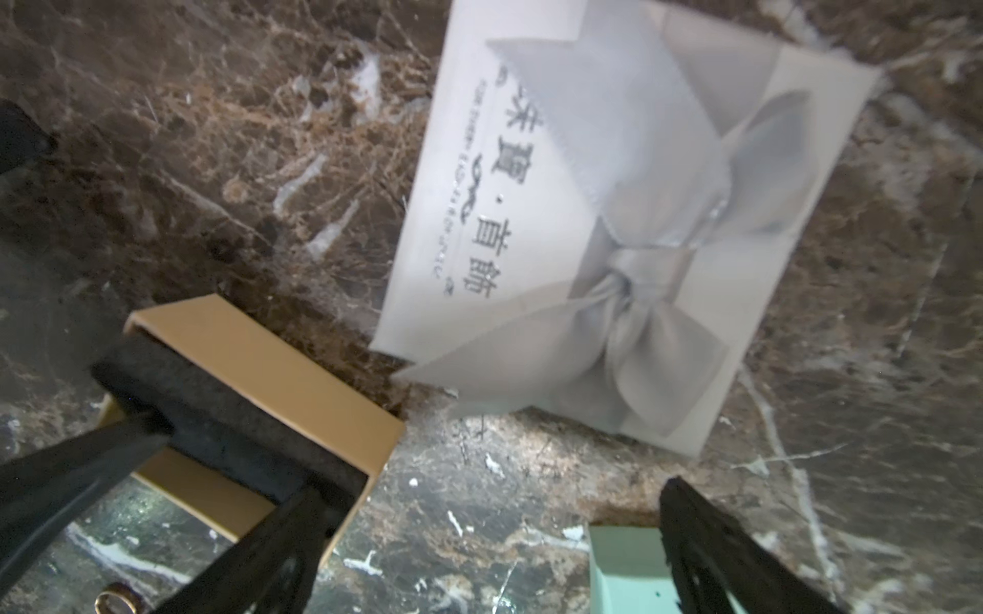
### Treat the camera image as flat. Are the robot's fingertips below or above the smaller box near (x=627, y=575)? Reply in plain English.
The robot's fingertips appear above the smaller box near (x=627, y=575) in the camera image.

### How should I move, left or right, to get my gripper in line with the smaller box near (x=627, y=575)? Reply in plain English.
Right.

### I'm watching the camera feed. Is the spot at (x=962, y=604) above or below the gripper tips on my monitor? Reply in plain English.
The spot at (x=962, y=604) appears below the gripper tips in the picture.

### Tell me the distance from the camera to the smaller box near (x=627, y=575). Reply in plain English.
4.1 inches.

